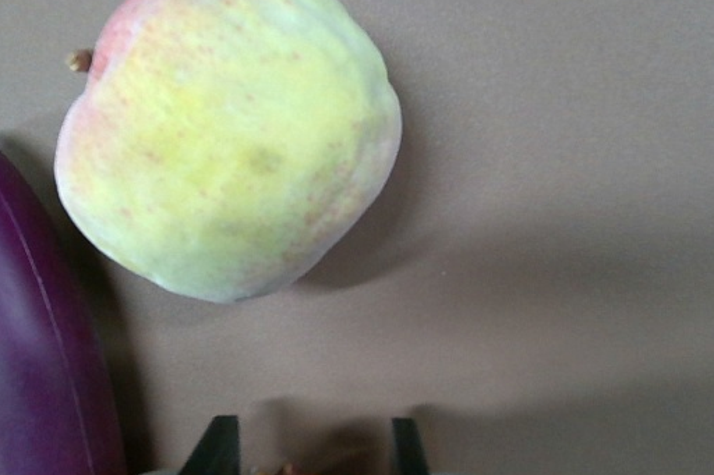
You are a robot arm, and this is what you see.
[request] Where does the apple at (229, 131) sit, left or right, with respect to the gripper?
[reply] left
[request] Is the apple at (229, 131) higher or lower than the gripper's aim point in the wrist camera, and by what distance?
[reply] 8.9 cm up
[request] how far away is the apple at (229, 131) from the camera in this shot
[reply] 9.8 cm
